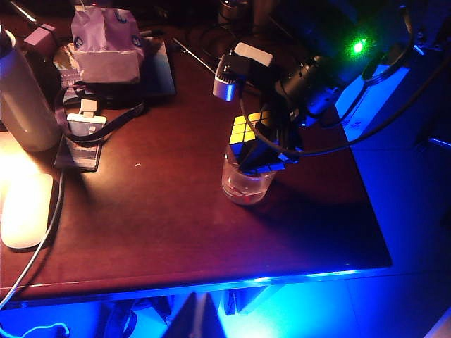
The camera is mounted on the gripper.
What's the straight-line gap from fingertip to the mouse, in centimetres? 44.0 centimetres
